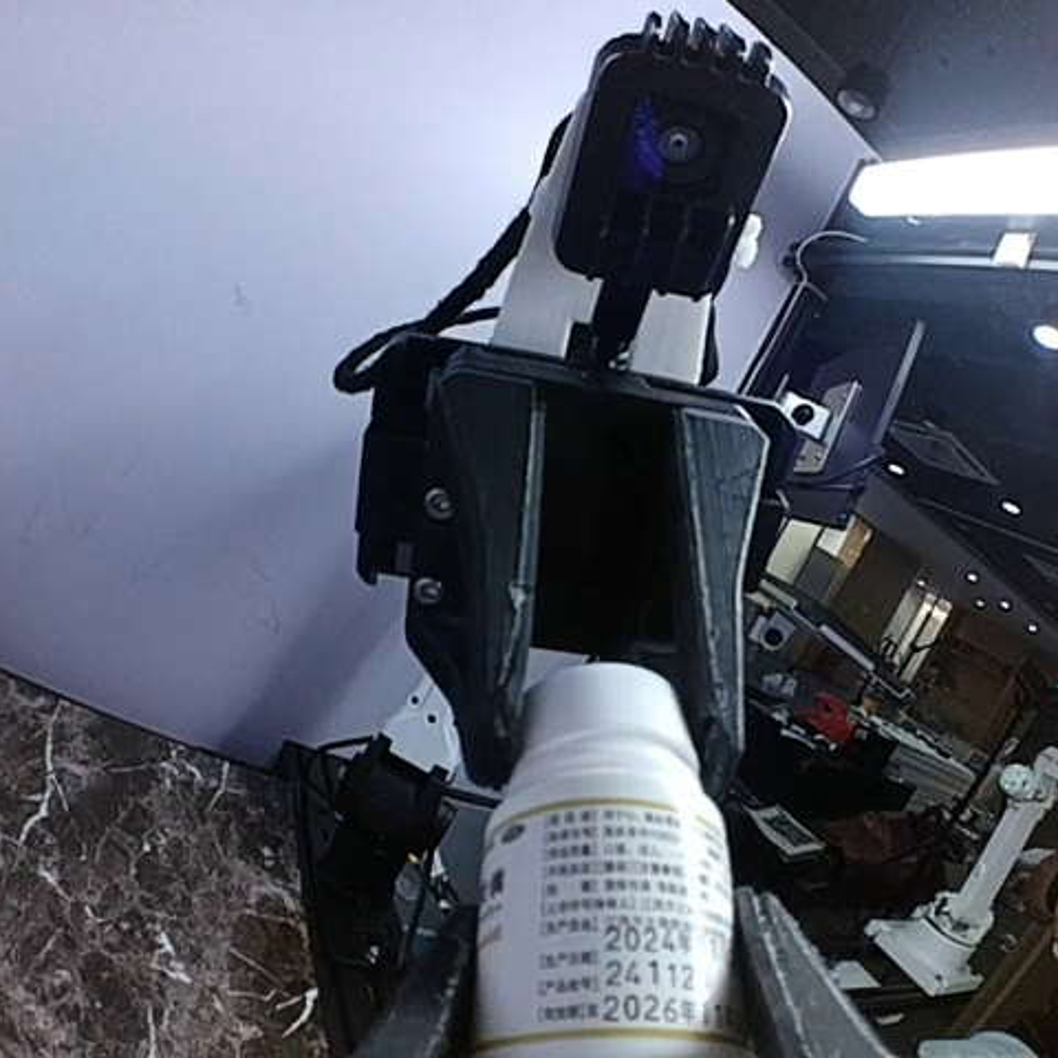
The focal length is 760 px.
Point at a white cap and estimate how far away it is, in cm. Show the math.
Location: (600, 699)
Edge pixels: (524, 703), (682, 718)
Size in the image = √((682 - 524)² + (718 - 703)²) = 159 px
True size ≈ 2.3 cm
Depth = focal length × true size / size in the image = 760 × 2.3 / 159 = 11.0 cm
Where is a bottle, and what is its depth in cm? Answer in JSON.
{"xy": [605, 942], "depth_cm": 7.3}
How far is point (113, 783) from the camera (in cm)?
50.3
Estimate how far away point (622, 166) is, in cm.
12.8
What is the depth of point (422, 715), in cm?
52.4
